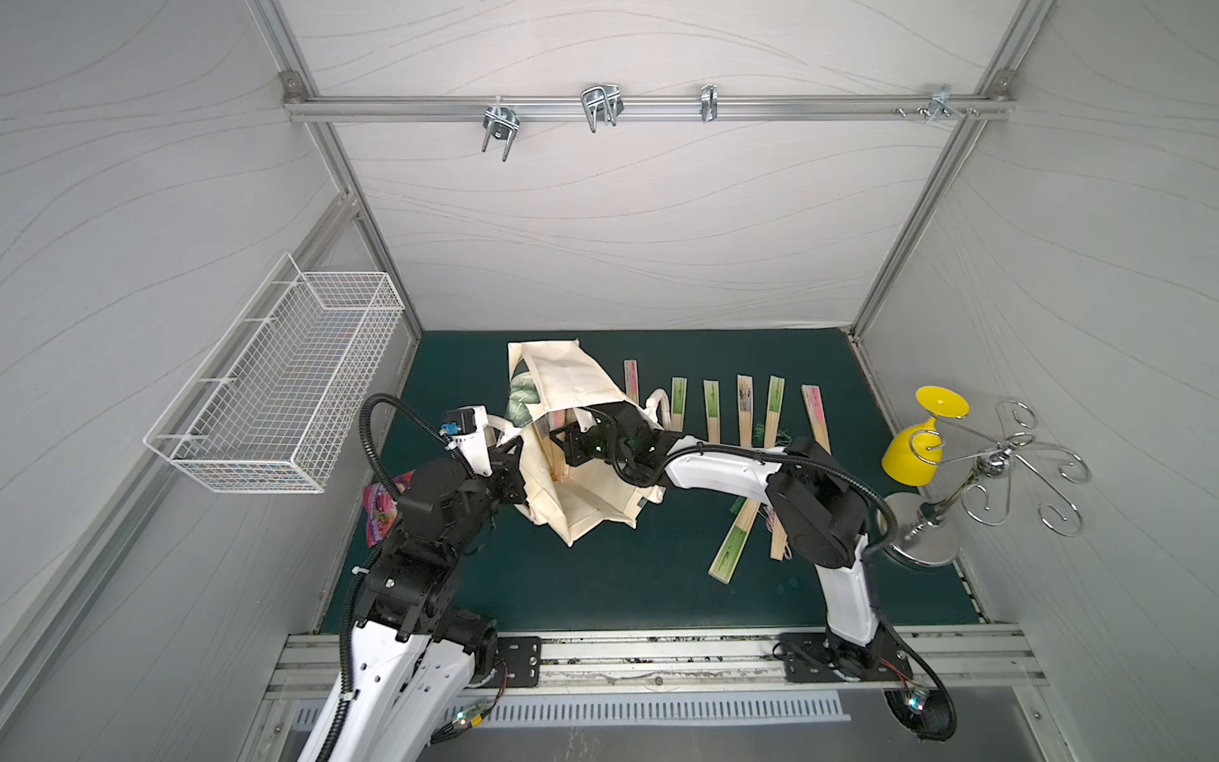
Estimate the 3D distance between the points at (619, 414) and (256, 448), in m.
0.512
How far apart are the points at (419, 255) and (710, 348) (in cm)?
75.1
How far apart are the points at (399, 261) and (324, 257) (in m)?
0.254
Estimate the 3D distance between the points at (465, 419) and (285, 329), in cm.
39.6
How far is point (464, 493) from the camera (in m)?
0.514
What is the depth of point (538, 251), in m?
1.076
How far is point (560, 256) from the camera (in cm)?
108.4
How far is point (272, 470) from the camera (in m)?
0.560
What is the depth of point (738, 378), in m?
1.139
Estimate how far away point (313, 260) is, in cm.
81.1
